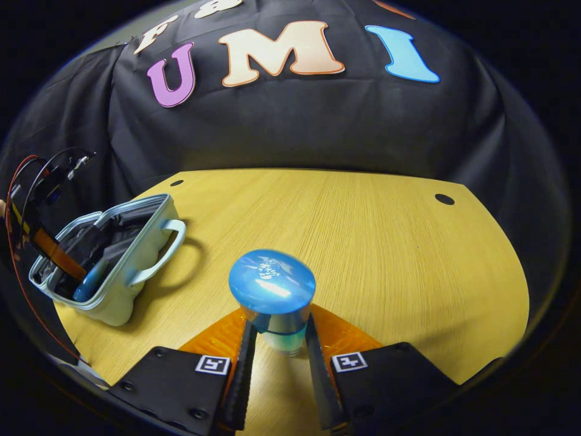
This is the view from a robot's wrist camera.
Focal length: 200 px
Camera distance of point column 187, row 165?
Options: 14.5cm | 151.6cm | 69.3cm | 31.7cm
69.3cm
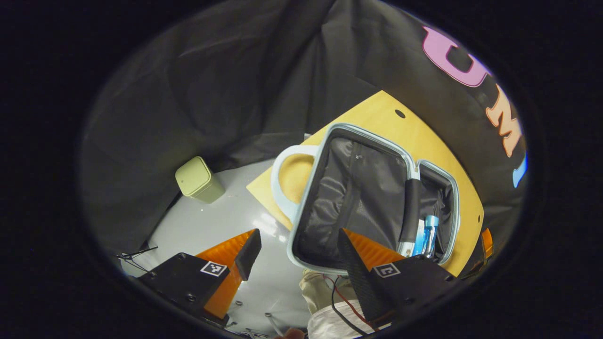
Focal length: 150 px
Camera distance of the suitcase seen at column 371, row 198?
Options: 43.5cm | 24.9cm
24.9cm
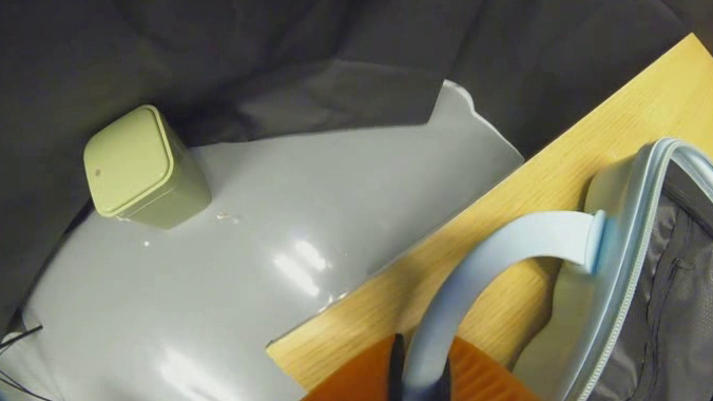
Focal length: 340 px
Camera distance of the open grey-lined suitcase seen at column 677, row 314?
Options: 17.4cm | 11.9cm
11.9cm
